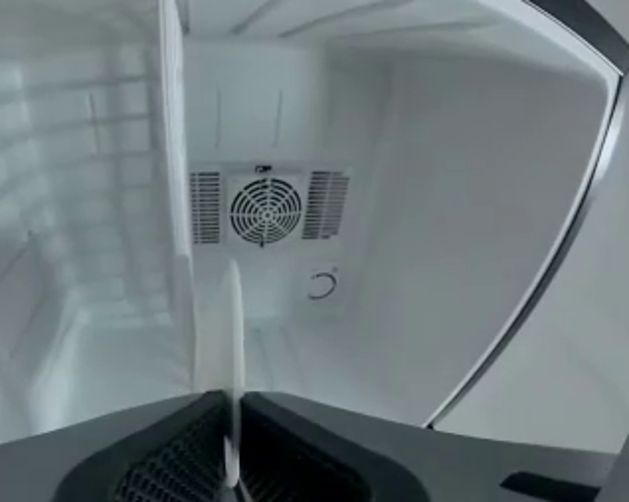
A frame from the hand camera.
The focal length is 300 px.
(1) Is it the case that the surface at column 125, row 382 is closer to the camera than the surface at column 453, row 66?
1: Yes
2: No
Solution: 2
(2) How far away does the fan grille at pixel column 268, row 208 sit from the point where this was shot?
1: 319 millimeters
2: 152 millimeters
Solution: 1
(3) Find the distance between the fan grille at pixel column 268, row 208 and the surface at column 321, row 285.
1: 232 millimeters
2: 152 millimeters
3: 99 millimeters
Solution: 2
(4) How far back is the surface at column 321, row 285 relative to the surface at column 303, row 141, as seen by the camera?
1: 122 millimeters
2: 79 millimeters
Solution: 1
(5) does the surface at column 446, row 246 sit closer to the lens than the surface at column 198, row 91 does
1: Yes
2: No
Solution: 2
